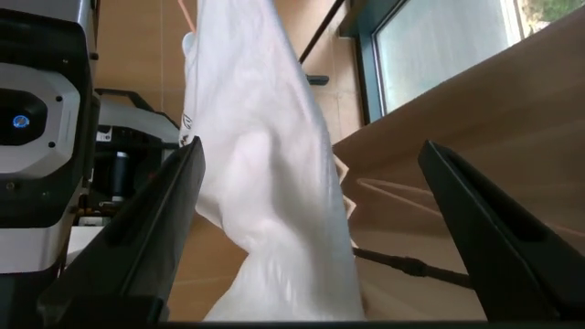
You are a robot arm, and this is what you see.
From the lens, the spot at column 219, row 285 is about 4 ft away.
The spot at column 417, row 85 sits 4 ft from the camera.
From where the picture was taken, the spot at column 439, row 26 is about 4 ft away.
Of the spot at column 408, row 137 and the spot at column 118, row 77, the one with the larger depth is the spot at column 118, row 77.
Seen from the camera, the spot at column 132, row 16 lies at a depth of 4 ft.
